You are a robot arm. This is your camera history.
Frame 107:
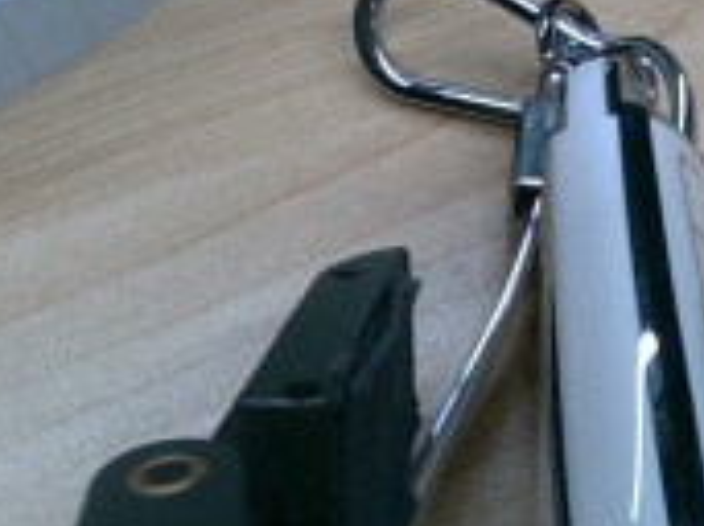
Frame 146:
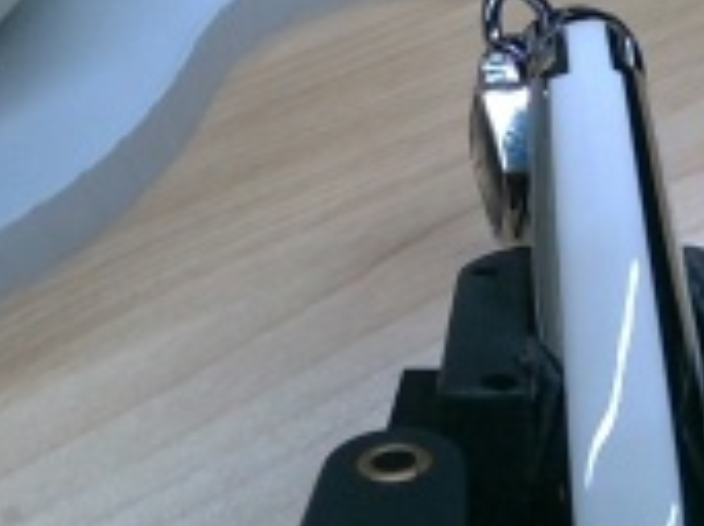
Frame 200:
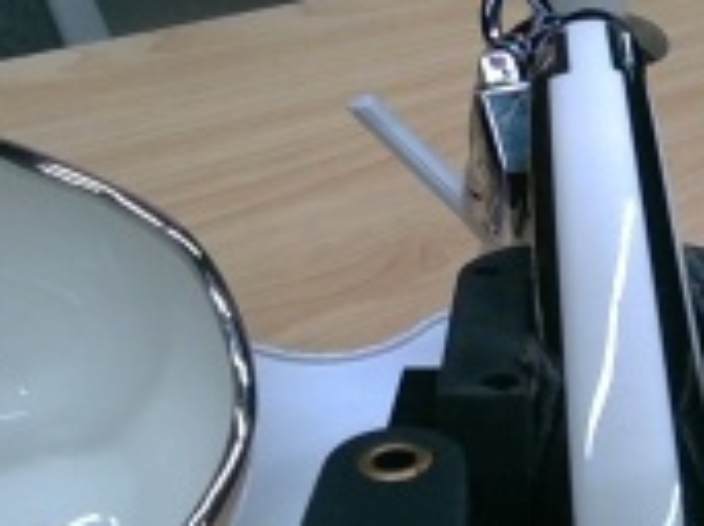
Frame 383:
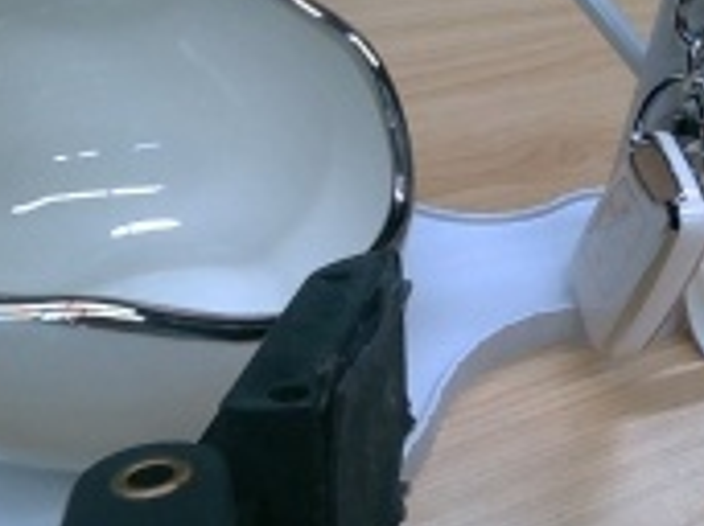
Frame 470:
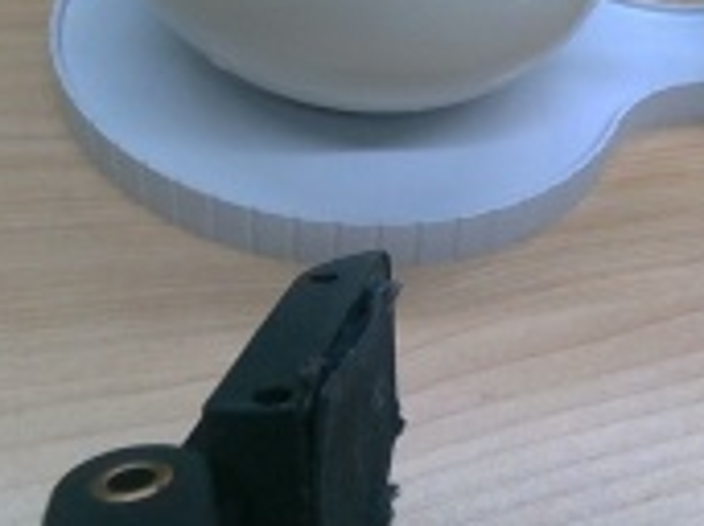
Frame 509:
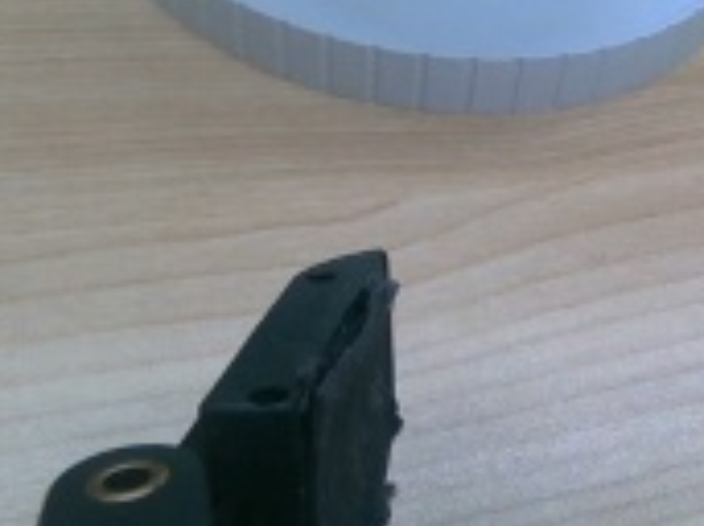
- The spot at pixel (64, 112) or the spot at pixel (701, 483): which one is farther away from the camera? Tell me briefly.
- The spot at pixel (64, 112).
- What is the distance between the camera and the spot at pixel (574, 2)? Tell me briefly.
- Depth: 20.1 centimeters.
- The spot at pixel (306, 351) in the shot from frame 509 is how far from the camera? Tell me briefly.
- The spot at pixel (306, 351) in the shot from frame 509 sits about 8.2 centimeters away.
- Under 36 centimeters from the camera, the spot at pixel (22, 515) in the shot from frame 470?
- yes
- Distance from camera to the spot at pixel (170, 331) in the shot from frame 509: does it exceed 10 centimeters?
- yes
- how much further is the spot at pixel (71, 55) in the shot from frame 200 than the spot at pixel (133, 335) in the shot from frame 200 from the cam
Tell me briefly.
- 15.9 centimeters.
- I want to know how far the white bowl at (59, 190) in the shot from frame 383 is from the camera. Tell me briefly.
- I'd say 25.4 centimeters.
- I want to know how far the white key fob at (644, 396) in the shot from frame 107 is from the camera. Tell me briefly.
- Looks like 7.3 centimeters.
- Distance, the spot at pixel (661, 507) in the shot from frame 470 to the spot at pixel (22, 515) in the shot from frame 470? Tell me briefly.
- Somewhere around 13.0 centimeters.
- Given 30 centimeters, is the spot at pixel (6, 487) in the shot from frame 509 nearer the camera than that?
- yes
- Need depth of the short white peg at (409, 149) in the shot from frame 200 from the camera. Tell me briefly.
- Close to 23.6 centimeters.
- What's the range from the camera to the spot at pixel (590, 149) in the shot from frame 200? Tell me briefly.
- The spot at pixel (590, 149) in the shot from frame 200 sits about 9.3 centimeters away.
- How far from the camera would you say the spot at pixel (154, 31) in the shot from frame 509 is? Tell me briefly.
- 21.1 centimeters from the camera.
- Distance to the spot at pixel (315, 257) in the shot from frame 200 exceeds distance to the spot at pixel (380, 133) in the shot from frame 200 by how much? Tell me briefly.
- The spot at pixel (315, 257) in the shot from frame 200 sits 11.2 centimeters further back.
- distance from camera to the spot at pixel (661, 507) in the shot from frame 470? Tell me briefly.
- It's roughly 18.9 centimeters from the lens.
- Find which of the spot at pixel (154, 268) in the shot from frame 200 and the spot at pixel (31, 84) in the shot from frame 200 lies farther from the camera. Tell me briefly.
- The spot at pixel (31, 84) in the shot from frame 200, by depth.
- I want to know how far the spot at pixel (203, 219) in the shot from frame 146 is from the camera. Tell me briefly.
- Estimated at 18.9 centimeters.
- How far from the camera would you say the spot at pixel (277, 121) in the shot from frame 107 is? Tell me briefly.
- About 13.8 centimeters from the camera.
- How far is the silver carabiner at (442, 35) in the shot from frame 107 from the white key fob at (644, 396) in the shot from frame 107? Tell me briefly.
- Just about 8.6 centimeters.
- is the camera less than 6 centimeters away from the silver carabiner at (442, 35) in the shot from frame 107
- no
